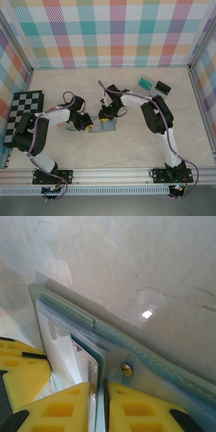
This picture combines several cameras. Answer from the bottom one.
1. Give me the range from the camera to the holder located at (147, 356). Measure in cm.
That's 7.3 cm.
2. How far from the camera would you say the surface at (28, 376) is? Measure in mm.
Estimated at 115 mm.
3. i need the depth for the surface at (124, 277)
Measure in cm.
Around 7.0 cm.
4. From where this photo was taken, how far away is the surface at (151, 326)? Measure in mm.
Its depth is about 71 mm.
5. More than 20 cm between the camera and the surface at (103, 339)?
No
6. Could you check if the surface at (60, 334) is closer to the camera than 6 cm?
No
